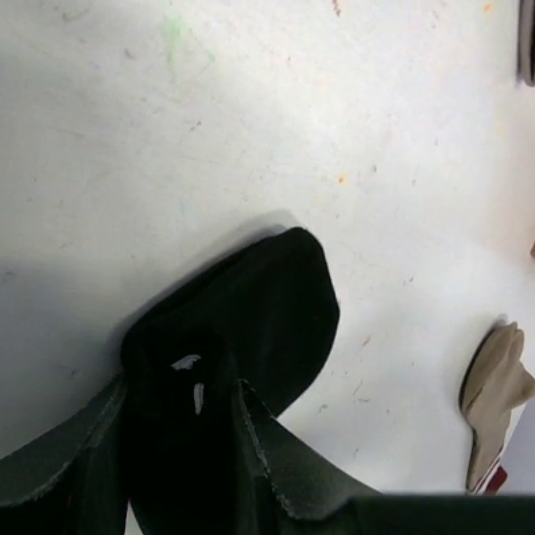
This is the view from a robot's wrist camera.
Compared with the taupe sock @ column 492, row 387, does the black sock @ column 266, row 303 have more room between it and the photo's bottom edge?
yes
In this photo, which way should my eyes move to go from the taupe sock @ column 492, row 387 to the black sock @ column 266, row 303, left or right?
left
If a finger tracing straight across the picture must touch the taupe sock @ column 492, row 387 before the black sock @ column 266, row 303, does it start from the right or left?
right
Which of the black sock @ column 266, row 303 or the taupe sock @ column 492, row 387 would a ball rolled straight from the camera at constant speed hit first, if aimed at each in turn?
the black sock
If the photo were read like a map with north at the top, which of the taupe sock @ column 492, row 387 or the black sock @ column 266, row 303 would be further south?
the taupe sock
